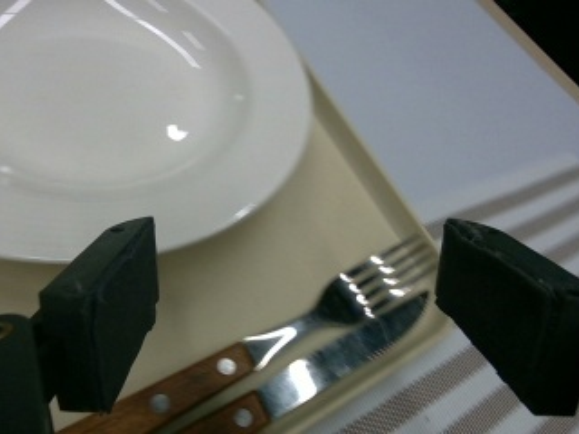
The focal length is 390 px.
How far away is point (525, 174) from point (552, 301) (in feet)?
0.916

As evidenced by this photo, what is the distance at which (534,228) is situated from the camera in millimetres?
276

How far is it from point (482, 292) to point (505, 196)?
23.1 centimetres

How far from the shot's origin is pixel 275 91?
213 mm

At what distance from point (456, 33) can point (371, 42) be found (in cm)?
12.5

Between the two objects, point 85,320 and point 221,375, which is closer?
point 85,320

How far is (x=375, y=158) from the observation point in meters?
0.257

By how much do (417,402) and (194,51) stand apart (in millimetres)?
225

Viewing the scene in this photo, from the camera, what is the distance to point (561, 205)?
302 mm

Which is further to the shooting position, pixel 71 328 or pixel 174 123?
pixel 174 123

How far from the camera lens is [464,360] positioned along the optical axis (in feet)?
0.656

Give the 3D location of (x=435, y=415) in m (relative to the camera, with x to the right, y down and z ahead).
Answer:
(0.065, 0.088, 0.179)

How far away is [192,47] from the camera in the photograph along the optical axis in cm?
23.7

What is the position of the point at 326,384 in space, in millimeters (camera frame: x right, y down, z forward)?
(15, 68, 160)

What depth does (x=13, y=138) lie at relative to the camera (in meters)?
0.173

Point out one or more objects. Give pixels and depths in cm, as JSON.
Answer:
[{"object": "riveted wooden handle", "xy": [212, 375], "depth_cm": 14.5}, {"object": "matching wooden-handled steel knife", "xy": [333, 357], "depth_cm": 16.8}]

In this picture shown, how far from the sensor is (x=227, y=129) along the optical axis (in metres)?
0.210

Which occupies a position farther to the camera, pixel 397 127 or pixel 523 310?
pixel 397 127
